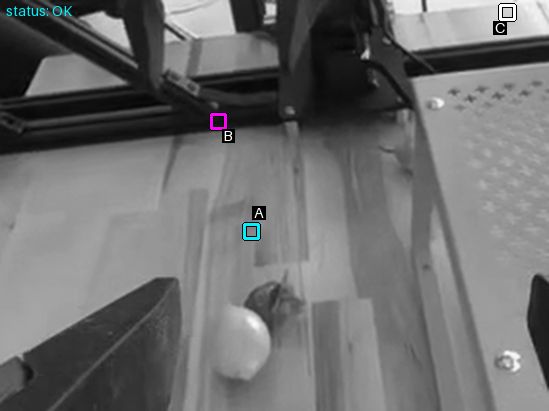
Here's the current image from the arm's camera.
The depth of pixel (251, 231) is 20.7 in.
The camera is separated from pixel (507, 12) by 28.1 in.
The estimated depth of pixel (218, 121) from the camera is 24.6 in.
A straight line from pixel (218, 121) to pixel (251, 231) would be 5.9 in long.
